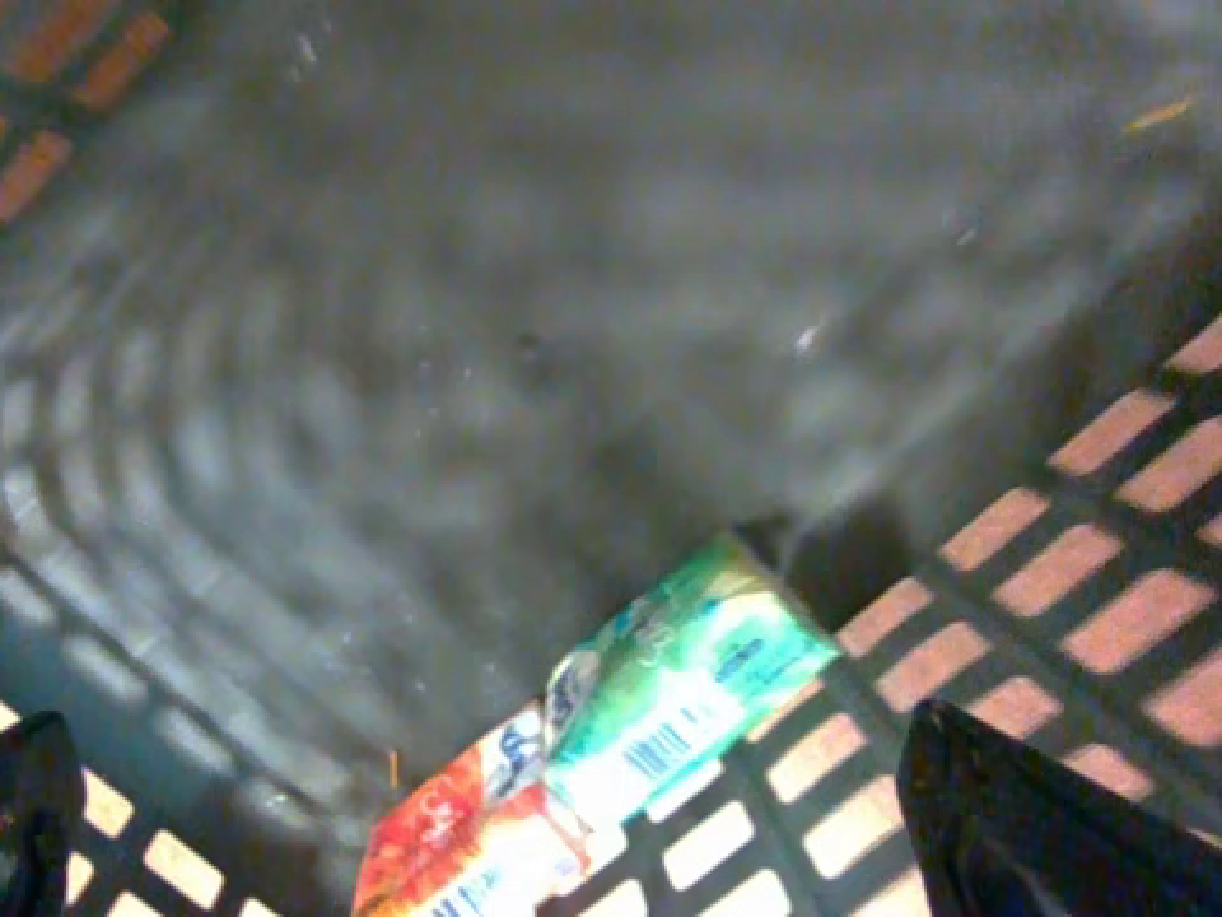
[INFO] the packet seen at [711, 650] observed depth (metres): 0.198
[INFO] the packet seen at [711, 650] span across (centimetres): 4.6
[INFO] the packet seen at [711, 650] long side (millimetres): 77
